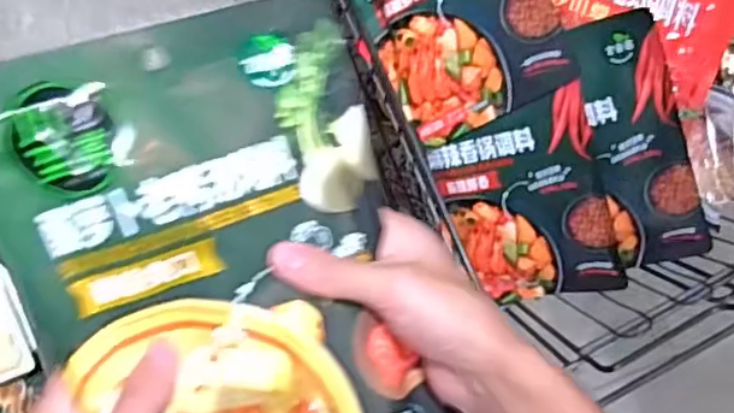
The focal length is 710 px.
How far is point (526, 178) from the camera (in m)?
0.65
